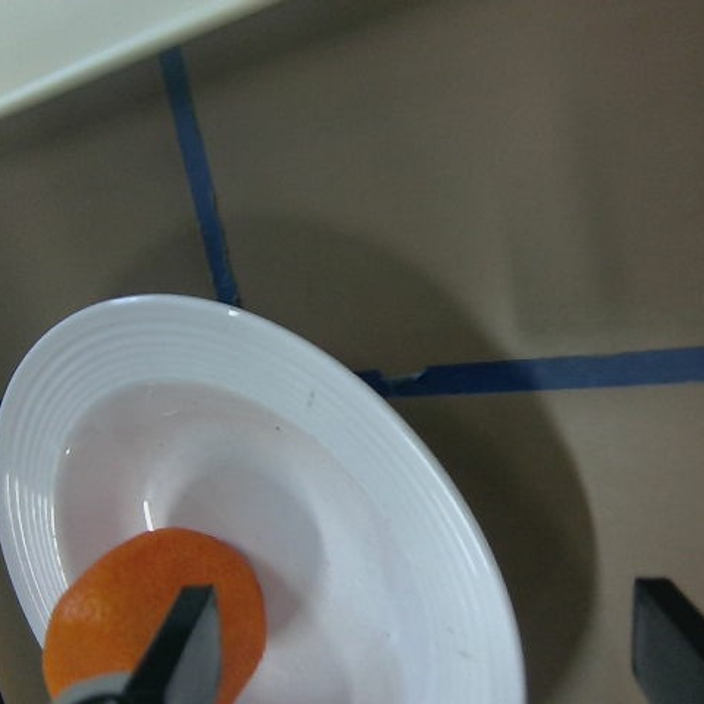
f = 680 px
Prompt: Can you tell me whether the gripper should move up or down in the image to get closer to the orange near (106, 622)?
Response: down

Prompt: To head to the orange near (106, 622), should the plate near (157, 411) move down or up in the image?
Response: down

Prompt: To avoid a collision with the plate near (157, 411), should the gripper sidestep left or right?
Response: right

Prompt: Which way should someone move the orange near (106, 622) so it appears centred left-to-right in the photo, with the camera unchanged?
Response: right

